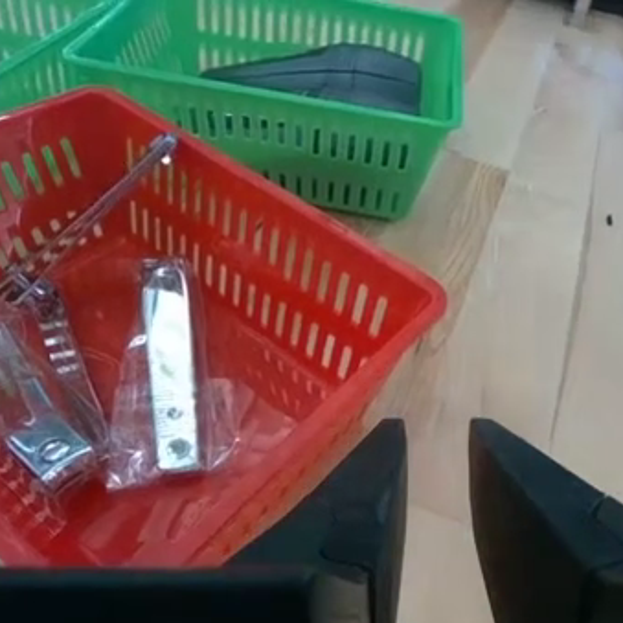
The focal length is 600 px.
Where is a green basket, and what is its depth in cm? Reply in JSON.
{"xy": [348, 155], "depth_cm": 24.2}
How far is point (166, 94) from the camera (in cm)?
22.4
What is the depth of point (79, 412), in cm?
17.3
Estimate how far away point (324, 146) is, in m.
0.238
